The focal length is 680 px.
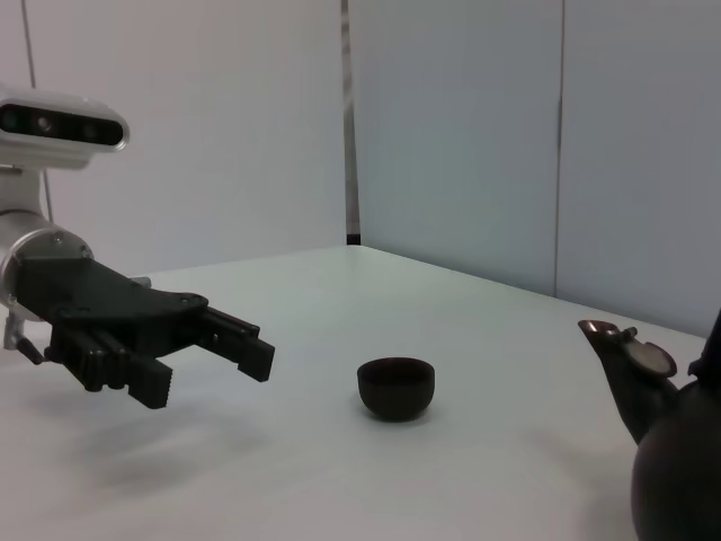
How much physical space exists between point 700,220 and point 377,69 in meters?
0.50

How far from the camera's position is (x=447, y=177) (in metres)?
0.86

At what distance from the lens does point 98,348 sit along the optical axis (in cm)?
32.3

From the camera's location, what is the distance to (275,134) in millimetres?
918

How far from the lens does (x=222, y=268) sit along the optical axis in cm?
88.5

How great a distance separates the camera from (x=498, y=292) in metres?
0.75

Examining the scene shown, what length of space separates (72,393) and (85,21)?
0.46m

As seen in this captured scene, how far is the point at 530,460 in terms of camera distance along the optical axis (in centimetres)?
38.9

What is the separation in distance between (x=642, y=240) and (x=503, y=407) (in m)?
0.27

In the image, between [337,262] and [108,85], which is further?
[337,262]

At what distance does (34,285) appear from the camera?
37.8 centimetres

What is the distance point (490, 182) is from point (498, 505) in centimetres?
50.6

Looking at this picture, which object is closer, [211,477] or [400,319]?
[211,477]

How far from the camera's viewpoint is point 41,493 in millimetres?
363

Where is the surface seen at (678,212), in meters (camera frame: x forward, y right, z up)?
(0.599, 0.270, 0.052)

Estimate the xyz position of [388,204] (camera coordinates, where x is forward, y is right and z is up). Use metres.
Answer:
(0.976, 0.029, 0.097)

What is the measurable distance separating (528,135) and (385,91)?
27.0cm

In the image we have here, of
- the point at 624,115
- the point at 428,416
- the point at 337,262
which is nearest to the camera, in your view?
the point at 428,416

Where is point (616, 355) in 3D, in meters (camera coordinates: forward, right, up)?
(0.323, 0.117, -0.039)

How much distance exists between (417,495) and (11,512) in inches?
8.06

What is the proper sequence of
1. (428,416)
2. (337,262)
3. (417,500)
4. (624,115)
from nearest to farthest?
(417,500), (428,416), (624,115), (337,262)

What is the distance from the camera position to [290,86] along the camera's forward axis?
0.92 metres
